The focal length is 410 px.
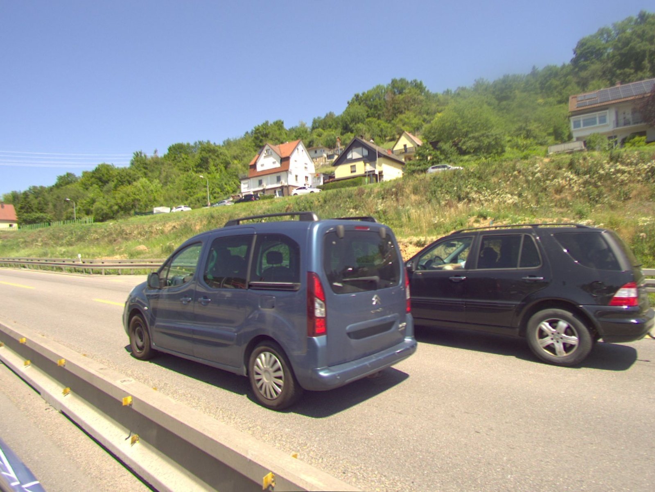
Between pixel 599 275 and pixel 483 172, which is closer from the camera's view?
pixel 599 275

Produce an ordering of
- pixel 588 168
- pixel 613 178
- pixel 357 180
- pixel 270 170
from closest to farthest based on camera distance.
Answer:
pixel 613 178, pixel 588 168, pixel 357 180, pixel 270 170

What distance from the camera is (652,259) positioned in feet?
15.2

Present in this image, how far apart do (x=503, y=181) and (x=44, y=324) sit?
102 ft

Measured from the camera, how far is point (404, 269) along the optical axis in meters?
2.87

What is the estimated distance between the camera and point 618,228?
4.97 m

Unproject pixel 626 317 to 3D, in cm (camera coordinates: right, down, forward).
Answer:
(346, 80, 478)

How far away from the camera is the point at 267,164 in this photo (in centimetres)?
7878

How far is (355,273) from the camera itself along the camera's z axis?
3240mm

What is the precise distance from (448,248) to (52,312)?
1066cm

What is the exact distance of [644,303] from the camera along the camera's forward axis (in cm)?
457

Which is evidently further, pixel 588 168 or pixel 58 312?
pixel 588 168

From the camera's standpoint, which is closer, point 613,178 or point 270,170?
point 613,178

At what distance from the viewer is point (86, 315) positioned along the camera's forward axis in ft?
31.1

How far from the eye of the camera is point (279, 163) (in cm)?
7712

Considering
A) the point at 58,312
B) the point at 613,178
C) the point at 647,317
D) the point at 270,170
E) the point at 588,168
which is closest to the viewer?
the point at 647,317

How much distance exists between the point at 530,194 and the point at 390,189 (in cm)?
1178

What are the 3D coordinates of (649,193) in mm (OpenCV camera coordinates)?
(20155, -3195, 25802)

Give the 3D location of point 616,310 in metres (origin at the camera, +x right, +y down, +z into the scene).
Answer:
(3.34, 0.73, 4.77)

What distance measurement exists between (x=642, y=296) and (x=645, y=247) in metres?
0.54

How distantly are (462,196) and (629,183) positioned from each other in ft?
34.1

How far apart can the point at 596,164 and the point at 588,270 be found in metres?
29.6

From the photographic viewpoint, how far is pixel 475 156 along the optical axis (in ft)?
180
